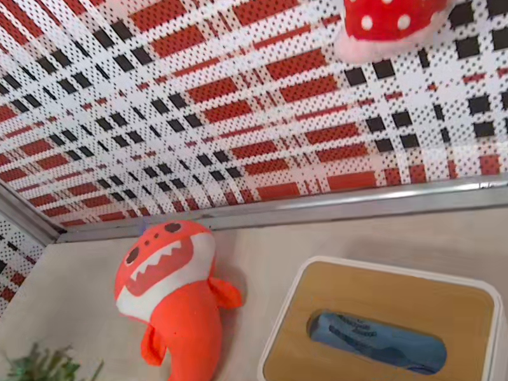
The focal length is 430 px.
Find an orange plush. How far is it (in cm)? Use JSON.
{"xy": [170, 291], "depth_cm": 46.4}
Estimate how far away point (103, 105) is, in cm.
58.3
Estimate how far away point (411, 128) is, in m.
0.49
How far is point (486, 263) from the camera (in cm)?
40.2
